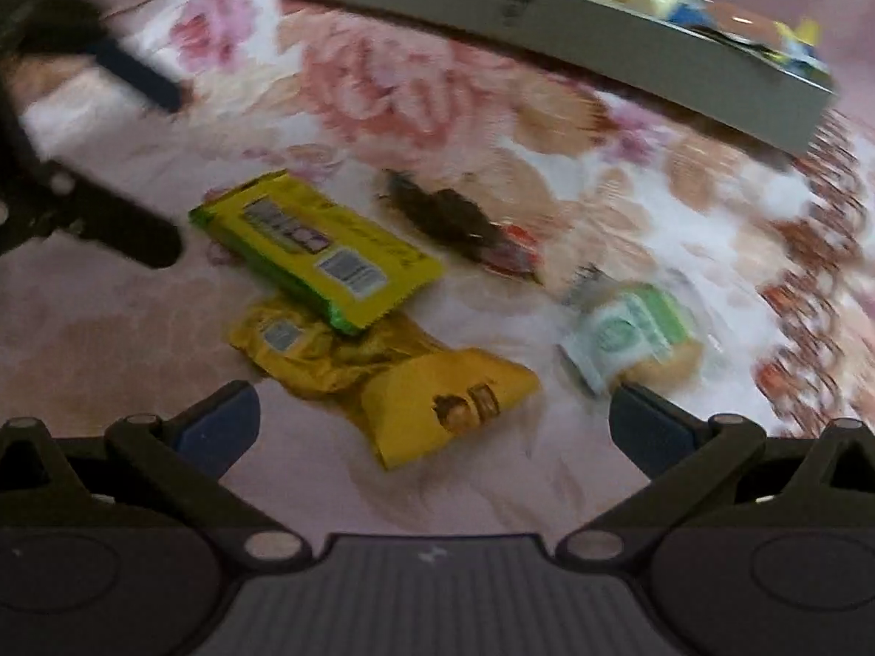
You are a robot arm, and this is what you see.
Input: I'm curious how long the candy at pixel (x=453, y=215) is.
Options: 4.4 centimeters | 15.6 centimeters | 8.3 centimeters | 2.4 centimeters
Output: 8.3 centimeters
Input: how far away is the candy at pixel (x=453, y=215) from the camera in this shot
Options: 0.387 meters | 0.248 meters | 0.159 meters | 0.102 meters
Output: 0.248 meters
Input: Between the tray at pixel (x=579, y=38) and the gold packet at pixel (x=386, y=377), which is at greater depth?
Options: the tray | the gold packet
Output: the tray
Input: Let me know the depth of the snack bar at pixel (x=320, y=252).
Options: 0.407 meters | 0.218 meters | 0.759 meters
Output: 0.218 meters
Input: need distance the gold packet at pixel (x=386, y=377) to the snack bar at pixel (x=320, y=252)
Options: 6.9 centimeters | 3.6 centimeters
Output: 6.9 centimeters
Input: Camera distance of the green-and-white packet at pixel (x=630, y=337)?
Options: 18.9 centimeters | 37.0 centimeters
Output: 18.9 centimeters
